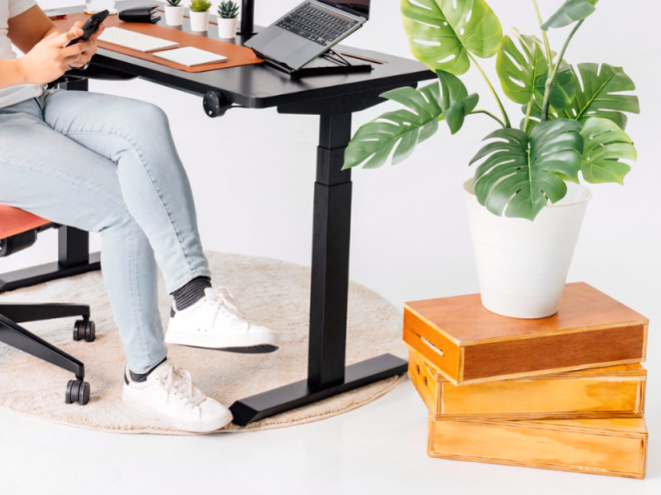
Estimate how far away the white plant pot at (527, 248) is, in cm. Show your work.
Edges: (467, 180), (551, 315)
Actual size ≈ 33.8 cm
Apparent size = √((551 − 467)² + (315 − 180)²) = 159 px
Focal length ≈ 1040 px
Distance = focal length × actual size ÷ apparent size = 1040 × 33.8 ÷ 159 = 221.1 cm
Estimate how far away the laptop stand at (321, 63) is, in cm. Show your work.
Edges: (268, 66), (366, 61)
Actual size ≈ 23.1 cm
Apparent size = √((366 − 268)² + (66 − 61)²) = 98 px
Distance = focal length × actual size ÷ apparent size = 1040 × 23.1 ÷ 98 = 245.1 cm
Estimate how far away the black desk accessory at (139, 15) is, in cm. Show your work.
Edges: (118, 12), (161, 14)
Actual size ≈ 12.7 cm
Apparent size = √((161 − 118)² + (14 − 12)²) = 43 px
Distance = focal length × actual size ÷ apparent size = 1040 × 12.7 ÷ 43 = 307.2 cm
